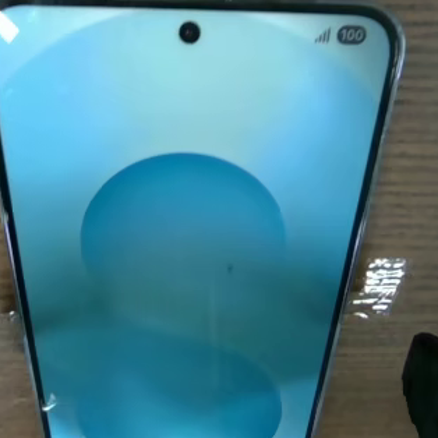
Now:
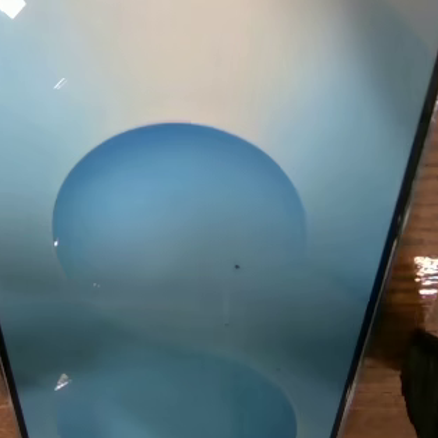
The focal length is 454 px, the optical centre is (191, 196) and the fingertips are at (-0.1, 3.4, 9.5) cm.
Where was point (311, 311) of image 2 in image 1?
[291, 306]
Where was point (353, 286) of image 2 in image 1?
[324, 284]
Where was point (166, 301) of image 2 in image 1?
[171, 298]
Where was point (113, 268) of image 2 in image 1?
[128, 270]
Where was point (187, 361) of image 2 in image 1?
[188, 350]
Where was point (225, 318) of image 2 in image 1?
[217, 314]
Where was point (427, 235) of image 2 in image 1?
[384, 240]
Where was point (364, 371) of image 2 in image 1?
[338, 360]
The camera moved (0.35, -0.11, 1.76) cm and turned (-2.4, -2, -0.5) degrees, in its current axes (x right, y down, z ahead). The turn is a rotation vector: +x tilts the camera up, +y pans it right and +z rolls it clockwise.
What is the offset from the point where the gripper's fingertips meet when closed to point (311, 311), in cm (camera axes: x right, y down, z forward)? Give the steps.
Same point in image 1: (291, 306)
Lens distortion: small
With the camera's turn undone = (291, 306) rotated by (2.4, 2, 0.5) degrees = (306, 288)
Parallax in y = 288 - 311 = -23 px
Pixels from centre = 288 - 196 = 92 px
Depth = (focal length × move down - pixels from centre × move ahead) / parallax = (454 × (-0.11) - 92 × 1.76) / (-23) = (-49.94 - 161.92) / (-23) = -211.86 / (-23) = 9.2 cm
Right of the camera = (x - centre x) × depth / focal length = (311 - 191) × 9.2 / 454 = 2.4 cm
Down from the camera = (y - centre y) × depth / focal length = (311 - 196) × 9.2 / 454 = 2.3 cm
From the fingertips = (right, down, depth) - fingertips = (2.4, 2.3, 9.2) - (-0.1, 3.4, 9.5) = (2.5, -1.1, -0.3) cm
Between the fingers? maybe
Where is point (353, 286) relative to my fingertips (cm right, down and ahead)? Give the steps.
Same point in image 1: (324, 284)
Lens distortion: small
With the camera's turn undone = (324, 284) rotated by (2.4, 2, 0.5) degrees = (340, 266)
Parallax in y = 266 - 286 = -20 px
Pixels from centre = 266 - 196 = 70 px
Depth = (focal length × move down - pixels from centre × move ahead) / parallax = (454 × (-0.11) - 70 × 1.76) / (-20) = (-49.94 - 123.2) / (-20) = -173.14 / (-20) = 8.7 cm
Right of the camera = (x - centre x) × depth / focal length = (353 - 191) × 8.7 / 454 = 3.1 cm
Down from the camera = (y - centre y) × depth / focal length = (286 - 196) × 8.7 / 454 = 1.7 cm
From the fingertips = (right, down, depth) - fingertips = (3.1, 1.7, 8.7) - (-0.1, 3.4, 9.5) = (3.2, -1.7, -0.8) cm
Between the fingers? no
